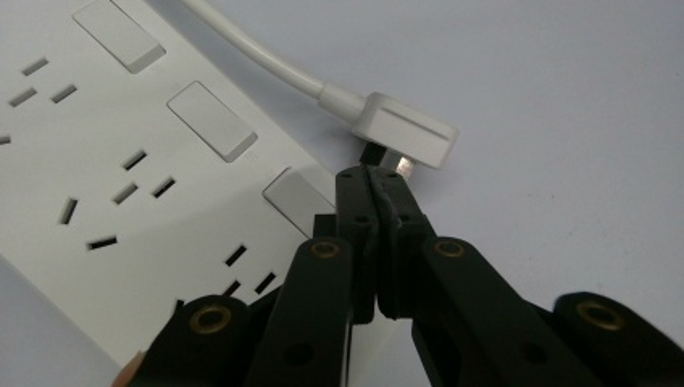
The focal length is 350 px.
Operator: Could you estimate how far point (571, 105) is from the camera? Reply in plain English.
Robot: The range from the camera to point (571, 105) is 186 mm.
Operator: In this picture, how far from the camera is point (408, 23)? Reply in plain English.
Robot: Point (408, 23) lies at roughly 178 mm from the camera.
Operator: Tell me the distance between the camera and point (147, 63). Reply in plain English.
Robot: Point (147, 63) sits 119 mm from the camera.
